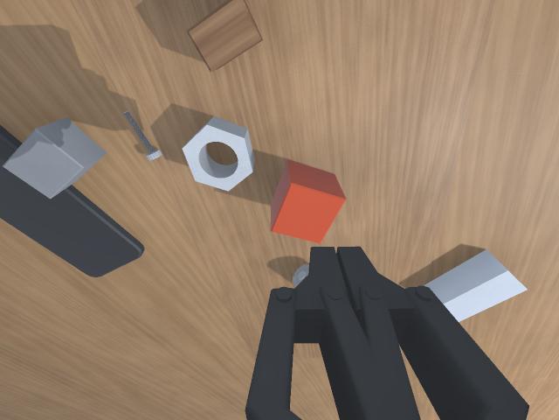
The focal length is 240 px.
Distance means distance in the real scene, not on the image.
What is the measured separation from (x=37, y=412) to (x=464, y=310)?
71.6 centimetres

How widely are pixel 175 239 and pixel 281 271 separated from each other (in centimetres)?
10.4

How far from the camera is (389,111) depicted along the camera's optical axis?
0.507 ft

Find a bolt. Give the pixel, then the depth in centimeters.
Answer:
(137, 129), 15.3 centimeters

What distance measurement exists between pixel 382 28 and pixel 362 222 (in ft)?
0.438

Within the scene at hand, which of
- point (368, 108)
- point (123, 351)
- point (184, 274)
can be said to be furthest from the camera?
point (123, 351)

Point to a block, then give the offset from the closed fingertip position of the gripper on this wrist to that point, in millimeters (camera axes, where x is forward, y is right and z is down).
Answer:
(306, 202), offset (52, -5, -26)

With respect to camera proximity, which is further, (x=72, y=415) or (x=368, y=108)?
(x=72, y=415)

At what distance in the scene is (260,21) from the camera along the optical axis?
128 millimetres

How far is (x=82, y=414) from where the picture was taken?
1.484 ft

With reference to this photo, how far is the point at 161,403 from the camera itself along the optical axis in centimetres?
43.0

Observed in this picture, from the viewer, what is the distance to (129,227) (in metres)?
0.204

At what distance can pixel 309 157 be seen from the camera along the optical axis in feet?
0.563

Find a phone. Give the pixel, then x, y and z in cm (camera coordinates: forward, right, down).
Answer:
[64,221], at (19.0, -17.0, 0.9)

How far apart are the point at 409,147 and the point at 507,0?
3.27 inches

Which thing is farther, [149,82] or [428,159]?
[428,159]

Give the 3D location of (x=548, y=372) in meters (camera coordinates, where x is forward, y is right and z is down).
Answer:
(0.385, 0.430, 0.259)

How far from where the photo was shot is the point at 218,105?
0.151 meters

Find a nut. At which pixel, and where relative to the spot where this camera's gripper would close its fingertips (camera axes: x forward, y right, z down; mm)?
(213, 169), offset (66, -67, -49)

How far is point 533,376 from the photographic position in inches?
15.50

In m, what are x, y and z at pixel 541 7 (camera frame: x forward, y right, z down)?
(0.127, 0.138, -0.107)
